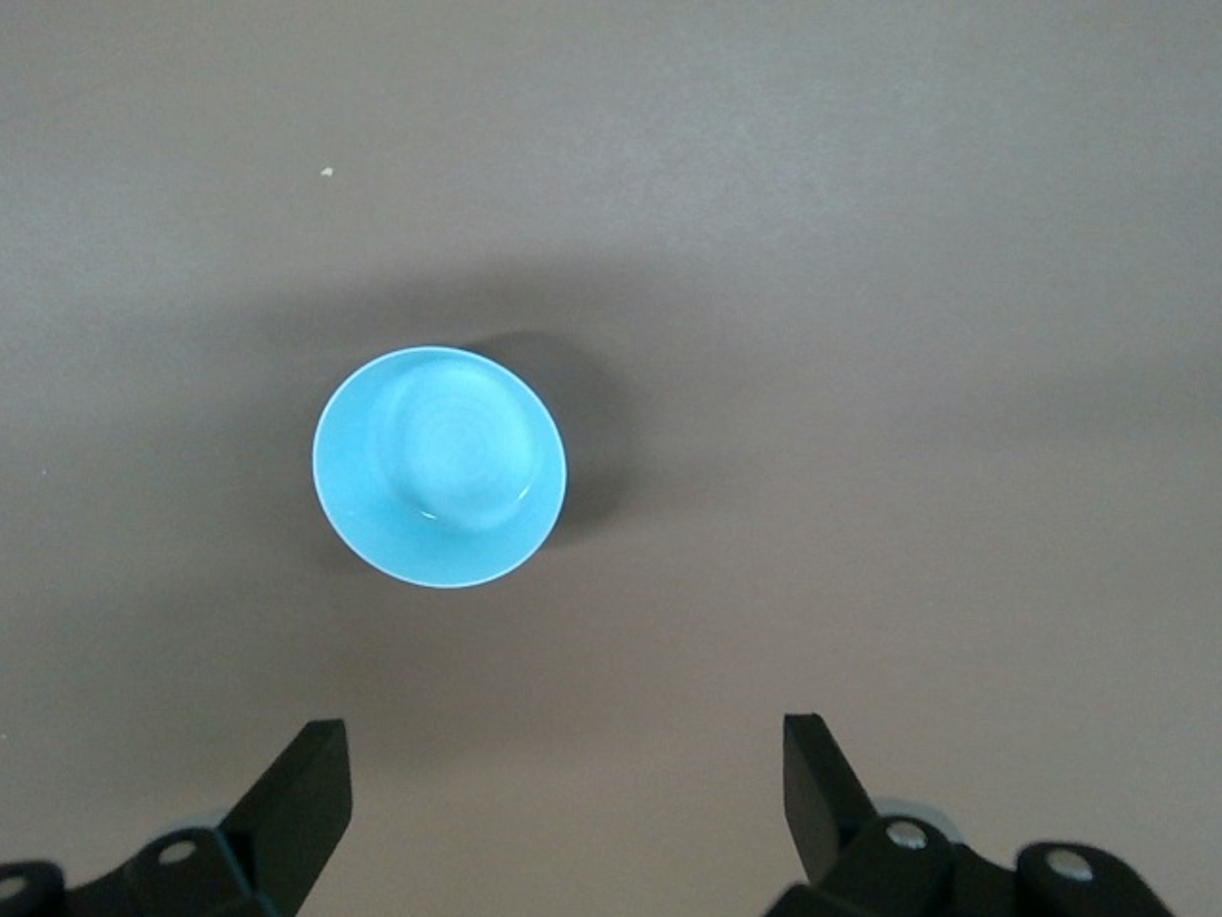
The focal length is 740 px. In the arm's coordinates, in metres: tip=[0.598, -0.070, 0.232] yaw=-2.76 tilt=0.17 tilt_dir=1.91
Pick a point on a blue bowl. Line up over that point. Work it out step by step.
Blue bowl: at (440, 449)
Where the gripper would land: (594, 446)
Offset right in the image ≈ -0.082 m
Offset up in the image ≈ 0.000 m
Image right, in the arm's axes = (cos(yaw), sin(yaw)) = (cos(-2.76), sin(-2.76)) = (-0.928, -0.372)
Image up, in the arm's axes = (-sin(yaw), cos(yaw)) = (0.372, -0.928)
Move = offset right × image right + offset up × image up = -0.082 × (-0.928, -0.372) + 0.000 × (0.372, -0.928) = (0.076, 0.031) m
Target = tip + move = (0.598, -0.070) + (0.076, 0.031) = (0.674, -0.039) m
Length of the move = √(0.076² + 0.031²) = 0.082 m
Lined up already (within 0.02 m)? 0.082 ≥ 0.02, so no
